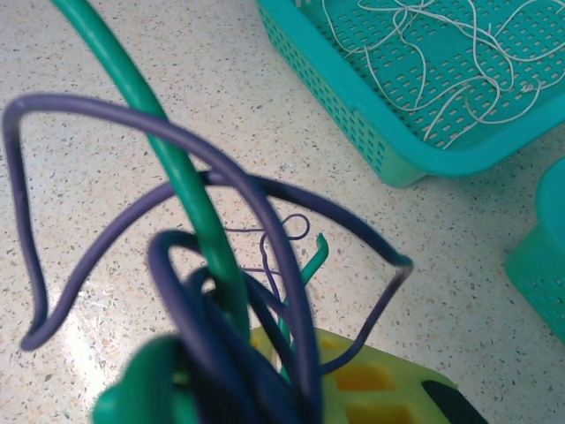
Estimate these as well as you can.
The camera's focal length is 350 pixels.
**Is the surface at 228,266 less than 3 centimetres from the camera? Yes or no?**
No

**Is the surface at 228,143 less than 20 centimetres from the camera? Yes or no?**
No

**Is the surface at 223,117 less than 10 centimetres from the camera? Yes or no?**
No

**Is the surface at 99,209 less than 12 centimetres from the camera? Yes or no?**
No

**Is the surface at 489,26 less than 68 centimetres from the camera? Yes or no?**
Yes

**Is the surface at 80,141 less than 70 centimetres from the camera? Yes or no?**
Yes

